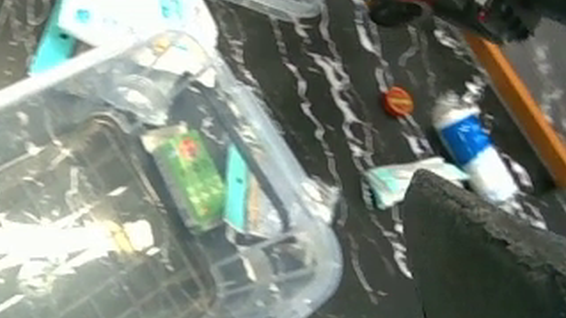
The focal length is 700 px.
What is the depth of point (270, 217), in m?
0.443
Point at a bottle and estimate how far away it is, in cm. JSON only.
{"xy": [456, 121], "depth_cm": 58.7}
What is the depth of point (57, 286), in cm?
40.7
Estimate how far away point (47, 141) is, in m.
0.438
